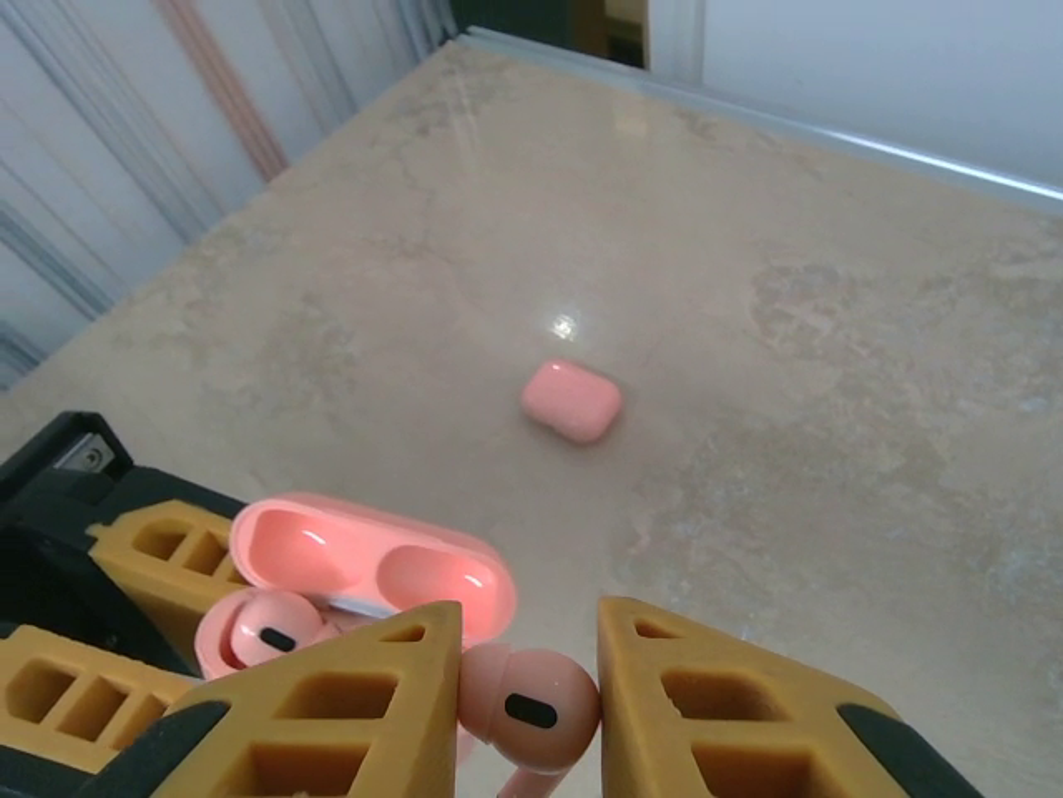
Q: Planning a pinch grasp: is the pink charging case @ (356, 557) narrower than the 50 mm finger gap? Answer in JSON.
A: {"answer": true}
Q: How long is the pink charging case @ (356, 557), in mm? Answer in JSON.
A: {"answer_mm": 60}
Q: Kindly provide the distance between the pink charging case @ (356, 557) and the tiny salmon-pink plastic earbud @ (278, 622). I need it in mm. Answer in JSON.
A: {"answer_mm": 19}
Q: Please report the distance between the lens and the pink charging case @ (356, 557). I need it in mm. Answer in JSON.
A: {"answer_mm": 134}
